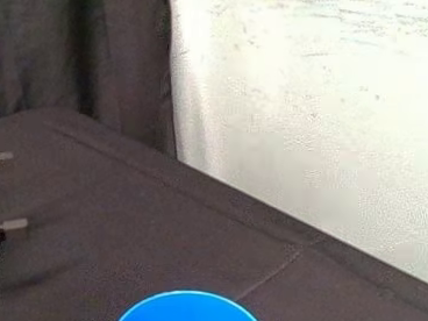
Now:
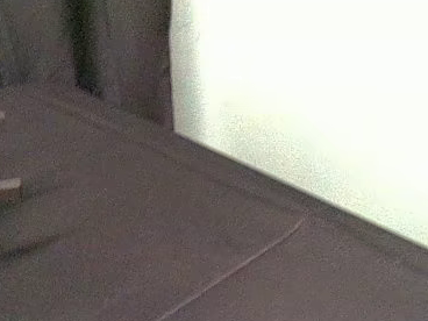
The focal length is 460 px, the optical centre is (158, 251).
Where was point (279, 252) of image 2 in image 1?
[277, 283]
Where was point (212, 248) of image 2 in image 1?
[212, 279]
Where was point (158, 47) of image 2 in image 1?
[160, 74]
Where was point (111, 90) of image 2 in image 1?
[114, 115]
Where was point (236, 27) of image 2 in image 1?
[236, 54]
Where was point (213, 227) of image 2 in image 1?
[213, 257]
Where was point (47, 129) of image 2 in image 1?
[52, 158]
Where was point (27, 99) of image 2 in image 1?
[33, 127]
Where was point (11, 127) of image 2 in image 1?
[17, 155]
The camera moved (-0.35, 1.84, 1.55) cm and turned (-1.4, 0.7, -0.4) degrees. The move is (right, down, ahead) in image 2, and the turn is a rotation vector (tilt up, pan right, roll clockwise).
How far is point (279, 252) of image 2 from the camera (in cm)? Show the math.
Match in image 1: (277, 283)
Lens distortion: small
With the camera's turn undone = (277, 283) rotated by (1.4, -0.7, 0.4) degrees = (271, 272)
Parallax in y = 272 - 252 = 20 px
Pixels from centre = 272 - 251 = 21 px
Depth = (focal length × move down - pixels from centre × move ahead) / parallax = (460 × 1.84 - 21 × 1.55) / 20 = (846.4 - 32.55) / 20 = 813.85 / 20 = 40.7 cm
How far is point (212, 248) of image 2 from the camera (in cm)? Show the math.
Match in image 1: (212, 279)
Lens distortion: small
With the camera's turn undone = (212, 279) rotated by (1.4, -0.7, 0.4) degrees = (206, 268)
Parallax in y = 268 - 248 = 20 px
Pixels from centre = 268 - 251 = 17 px
Depth = (focal length × move down - pixels from centre × move ahead) / parallax = (460 × 1.84 - 17 × 1.55) / 20 = (846.4 - 26.35) / 20 = 820.05 / 20 = 41.0 cm
